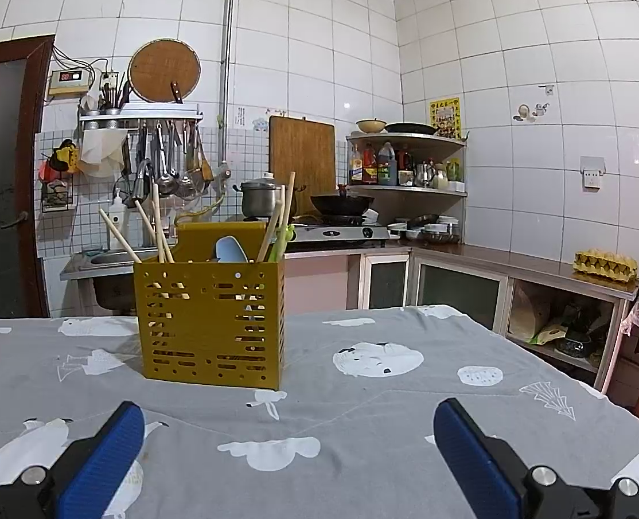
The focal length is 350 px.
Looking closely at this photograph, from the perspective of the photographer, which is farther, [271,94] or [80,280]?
[271,94]

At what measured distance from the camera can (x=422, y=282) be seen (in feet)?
5.590

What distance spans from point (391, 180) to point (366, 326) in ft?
5.622

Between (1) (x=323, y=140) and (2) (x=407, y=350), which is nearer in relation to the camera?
(2) (x=407, y=350)

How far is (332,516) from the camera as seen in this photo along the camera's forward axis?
0.175 m

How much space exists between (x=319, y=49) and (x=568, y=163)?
5.221 ft

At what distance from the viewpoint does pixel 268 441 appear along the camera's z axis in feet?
0.827

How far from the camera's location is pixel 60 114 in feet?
4.010

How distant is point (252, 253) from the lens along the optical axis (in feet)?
1.315

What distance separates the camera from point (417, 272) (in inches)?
67.12

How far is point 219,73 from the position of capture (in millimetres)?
1641

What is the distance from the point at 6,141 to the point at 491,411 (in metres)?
1.929

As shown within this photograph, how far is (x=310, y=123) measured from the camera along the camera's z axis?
196.6 centimetres

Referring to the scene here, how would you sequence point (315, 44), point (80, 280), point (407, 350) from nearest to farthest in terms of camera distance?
point (407, 350) → point (80, 280) → point (315, 44)

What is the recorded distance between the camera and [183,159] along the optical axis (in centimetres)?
155.7

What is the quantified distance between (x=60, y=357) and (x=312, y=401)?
1.074ft

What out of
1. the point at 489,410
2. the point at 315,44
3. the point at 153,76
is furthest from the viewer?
the point at 315,44

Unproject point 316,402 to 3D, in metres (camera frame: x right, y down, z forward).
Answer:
(-0.001, 0.134, 0.314)

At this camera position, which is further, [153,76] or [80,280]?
[153,76]

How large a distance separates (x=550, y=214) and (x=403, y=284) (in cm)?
92.5

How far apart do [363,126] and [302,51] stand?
0.602 metres

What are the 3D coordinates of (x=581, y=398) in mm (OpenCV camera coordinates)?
(296, 141, 290)

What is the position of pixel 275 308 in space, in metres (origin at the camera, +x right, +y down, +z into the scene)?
(-0.042, 0.046, 0.333)
